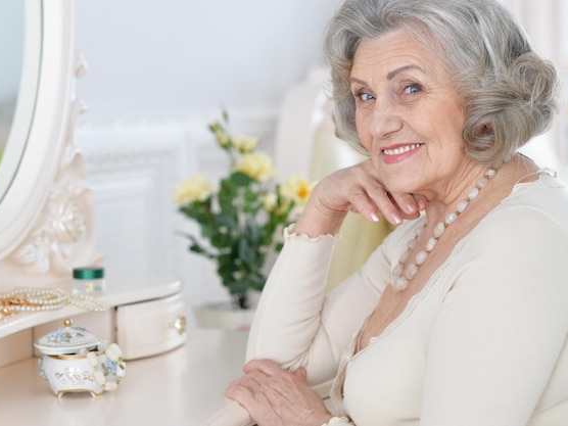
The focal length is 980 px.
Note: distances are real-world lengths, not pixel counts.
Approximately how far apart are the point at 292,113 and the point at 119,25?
32.4 inches

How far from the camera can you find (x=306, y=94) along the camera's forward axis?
3.15 meters

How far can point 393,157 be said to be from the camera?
56.7 inches

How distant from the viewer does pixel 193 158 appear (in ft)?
9.77

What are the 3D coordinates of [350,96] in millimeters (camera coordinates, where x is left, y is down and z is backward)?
(-111, -193, -1619)

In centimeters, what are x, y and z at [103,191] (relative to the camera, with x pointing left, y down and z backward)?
(46, -5, -247)

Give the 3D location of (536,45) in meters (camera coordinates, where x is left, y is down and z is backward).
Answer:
(-0.36, -0.24, -1.41)

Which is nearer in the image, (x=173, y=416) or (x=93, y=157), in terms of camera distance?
(x=173, y=416)

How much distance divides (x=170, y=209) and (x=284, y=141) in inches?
19.0

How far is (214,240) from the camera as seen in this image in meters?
2.59

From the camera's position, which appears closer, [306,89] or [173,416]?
[173,416]

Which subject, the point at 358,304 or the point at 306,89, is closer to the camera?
the point at 358,304

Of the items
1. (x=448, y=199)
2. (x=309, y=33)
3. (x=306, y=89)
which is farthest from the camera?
(x=309, y=33)

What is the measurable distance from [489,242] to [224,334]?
0.83 m

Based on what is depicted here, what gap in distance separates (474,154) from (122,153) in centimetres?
135

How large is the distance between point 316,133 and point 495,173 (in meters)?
1.68

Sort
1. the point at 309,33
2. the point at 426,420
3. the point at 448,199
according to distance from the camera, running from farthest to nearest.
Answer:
1. the point at 309,33
2. the point at 448,199
3. the point at 426,420

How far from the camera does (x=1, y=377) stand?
62.2 inches

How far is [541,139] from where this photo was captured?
151 inches

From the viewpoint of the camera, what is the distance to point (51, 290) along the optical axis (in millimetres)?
1620

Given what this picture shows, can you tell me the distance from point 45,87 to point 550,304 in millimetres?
936

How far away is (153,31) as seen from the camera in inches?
104

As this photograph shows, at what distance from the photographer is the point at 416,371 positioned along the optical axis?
1.30 m
